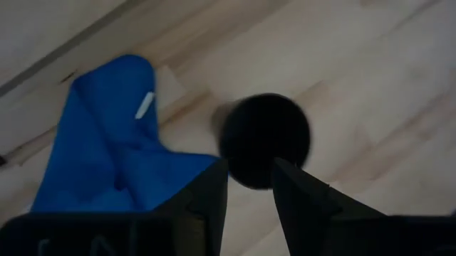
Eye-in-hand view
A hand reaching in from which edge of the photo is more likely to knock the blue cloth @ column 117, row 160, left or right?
left
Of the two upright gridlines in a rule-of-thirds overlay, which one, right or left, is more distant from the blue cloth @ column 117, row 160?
right
